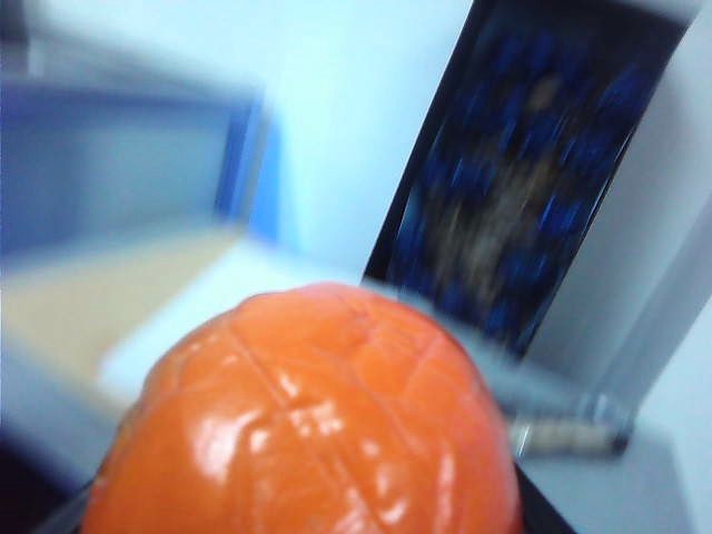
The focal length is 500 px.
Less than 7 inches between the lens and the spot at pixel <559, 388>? no
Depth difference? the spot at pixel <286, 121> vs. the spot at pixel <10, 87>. 14.2 inches behind.
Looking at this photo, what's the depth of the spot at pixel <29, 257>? It's roughly 21.1 inches from the lens.
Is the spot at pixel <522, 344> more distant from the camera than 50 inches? no
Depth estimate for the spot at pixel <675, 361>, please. Looks like 18.5 inches.
